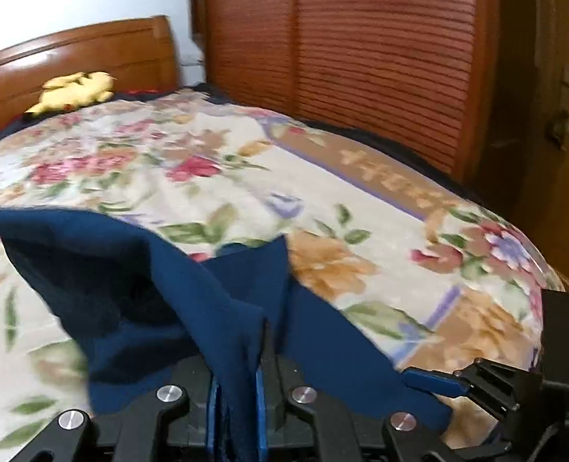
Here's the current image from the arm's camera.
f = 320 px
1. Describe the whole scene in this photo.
The view is of a bedroom with a bed covered by a flower-patterned cover, and a dark blue piece of cloth lies across the near part of it. Black gripper parts with round metal screws show along the bottom edge. Behind the bed are a wooden headboard and brown slatted wooden furniture, with a small yellow item near the headboard.
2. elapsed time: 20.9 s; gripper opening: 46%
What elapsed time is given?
20.9 s
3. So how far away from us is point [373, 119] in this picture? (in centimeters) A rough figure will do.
87 cm
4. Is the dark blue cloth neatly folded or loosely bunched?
Loosely bunched
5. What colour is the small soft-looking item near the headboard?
It is yellow.
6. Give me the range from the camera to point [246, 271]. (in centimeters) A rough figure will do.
36 cm
